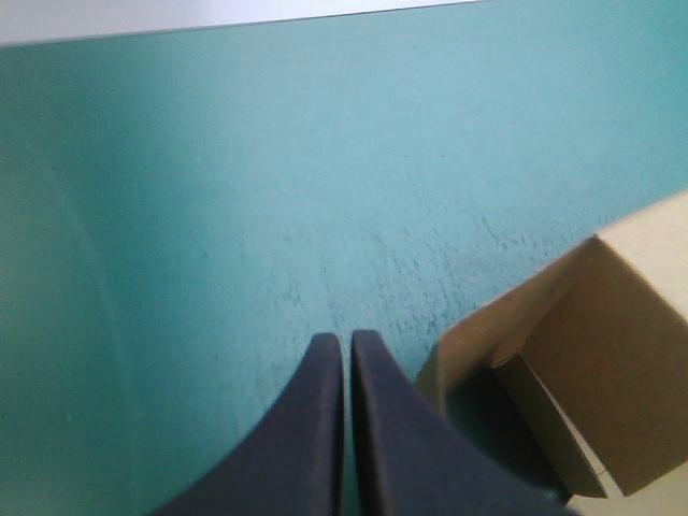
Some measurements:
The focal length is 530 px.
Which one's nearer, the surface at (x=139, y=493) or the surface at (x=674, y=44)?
the surface at (x=139, y=493)
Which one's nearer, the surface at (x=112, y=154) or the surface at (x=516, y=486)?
the surface at (x=516, y=486)
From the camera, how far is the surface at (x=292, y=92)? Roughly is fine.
508 millimetres
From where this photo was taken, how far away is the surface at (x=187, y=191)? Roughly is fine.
448 millimetres
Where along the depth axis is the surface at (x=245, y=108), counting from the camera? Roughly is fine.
493 millimetres
